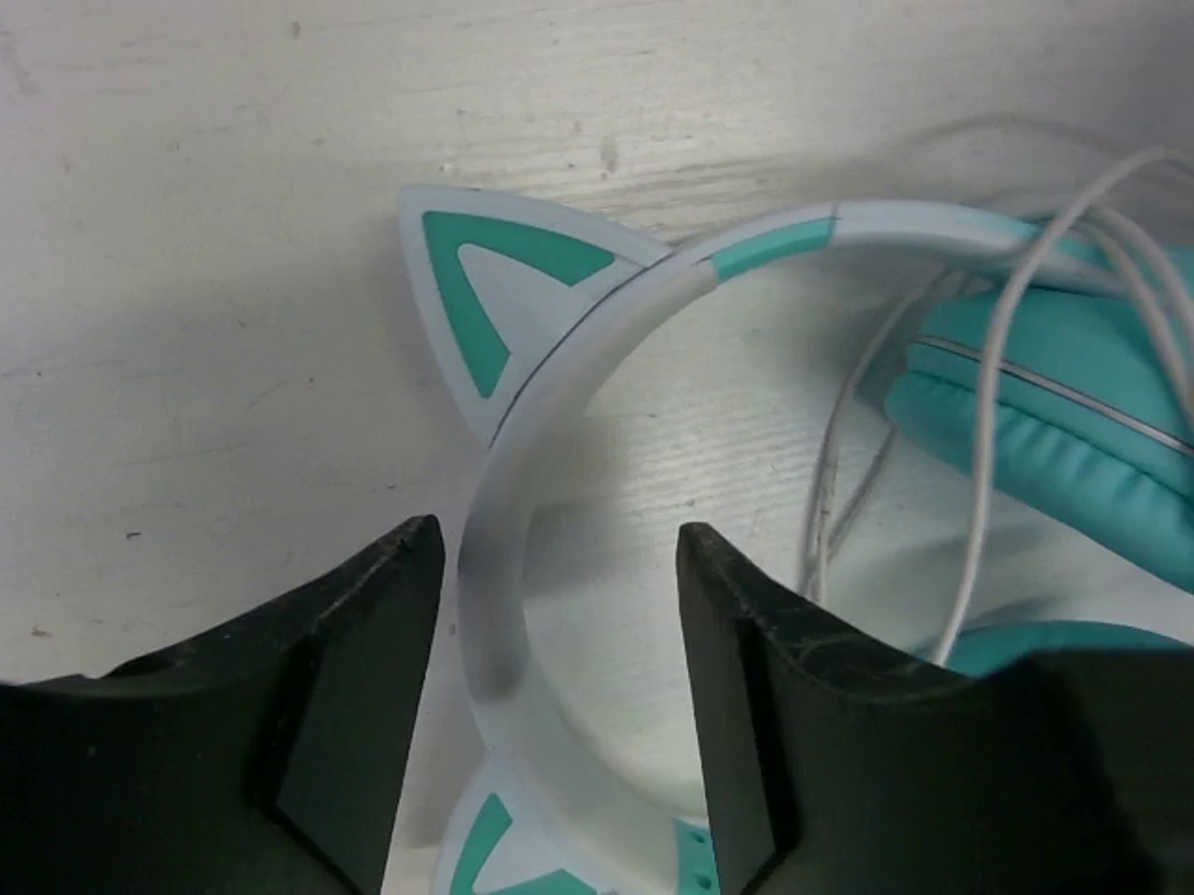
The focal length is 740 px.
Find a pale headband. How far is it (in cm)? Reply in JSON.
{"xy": [489, 618], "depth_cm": 17.3}
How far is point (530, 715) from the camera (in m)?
0.183
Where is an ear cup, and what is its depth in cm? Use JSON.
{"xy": [1064, 420], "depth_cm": 14.1}
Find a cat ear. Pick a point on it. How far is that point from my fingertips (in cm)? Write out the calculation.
Where the fingertips would meet: at (556, 537), depth ≈ 14.9 cm
Cat ear: at (489, 284), depth ≈ 14.9 cm
Ahead = object depth - fingertip depth = 14.9 - 14.9 = 0.0 cm
Right of the fingertips ≈ -1.4 cm
Down from the fingertips ≈ -5.1 cm
Distance = √(ahead² + right² + down²) = √(0.0² + (-1.4)² + (-5.1)²) = 5.3 cm
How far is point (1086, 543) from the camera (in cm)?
20.7
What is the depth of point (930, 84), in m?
0.172
